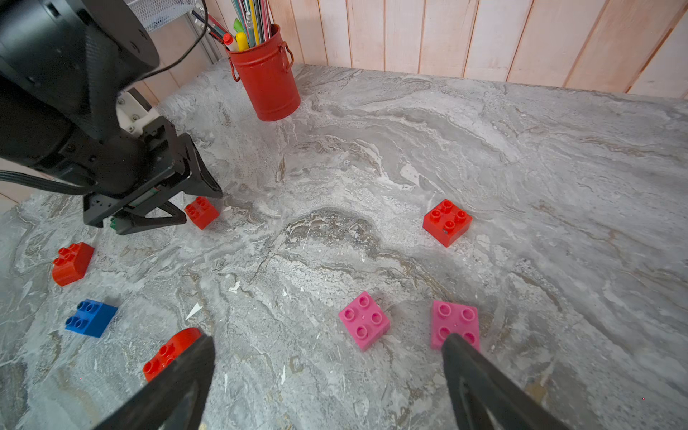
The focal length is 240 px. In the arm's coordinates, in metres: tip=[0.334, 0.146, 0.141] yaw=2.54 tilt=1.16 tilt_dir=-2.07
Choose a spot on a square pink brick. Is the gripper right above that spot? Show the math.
Square pink brick: pixel (364, 318)
Going straight down, the gripper lands at: (367, 387)
Gap right in the image ≈ 0.002 m
Gap up in the image ≈ 0.044 m
Image right, in the arm's axes = (cos(yaw), sin(yaw)) = (cos(2.54), sin(2.54)) = (-0.824, 0.566)
Image up, in the arm's axes = (-sin(yaw), cos(yaw)) = (-0.566, -0.824)
Move = gap right × image right + gap up × image up = 0.002 × (-0.824, 0.566) + 0.044 × (-0.566, -0.824) = (-0.027, -0.035) m
Goal = tip + move = (0.334, 0.146) + (-0.027, -0.035) = (0.307, 0.111) m
Length of the move = √((-0.027)² + (-0.035)²) = 0.044 m
Lined up (within 0.02 m)? 0.044 ≥ 0.02, so no
